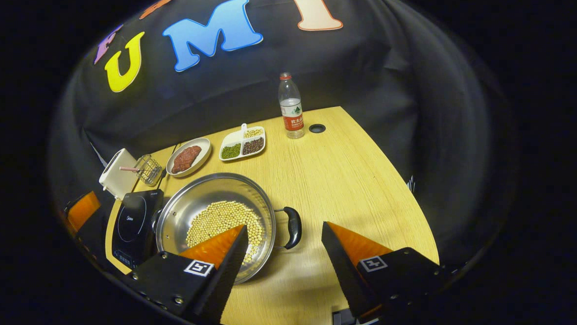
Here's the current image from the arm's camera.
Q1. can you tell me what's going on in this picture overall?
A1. a two-fingered gripper is reaching over a light wooden table set up with cooking things, including a metal pot and some dishes of ingredients. behind the table is black fabric with big colorful letters on it.

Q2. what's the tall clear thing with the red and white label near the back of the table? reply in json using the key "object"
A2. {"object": "bottle"}

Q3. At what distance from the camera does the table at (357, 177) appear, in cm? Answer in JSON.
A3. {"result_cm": 33.5}

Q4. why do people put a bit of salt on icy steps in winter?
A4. salt lowers the freezing point of water, so it helps the ice melt and makes the steps less slippery.

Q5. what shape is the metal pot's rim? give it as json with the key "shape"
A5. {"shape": "round"}

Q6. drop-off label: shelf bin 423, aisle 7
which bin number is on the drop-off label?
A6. the label says bin 423.

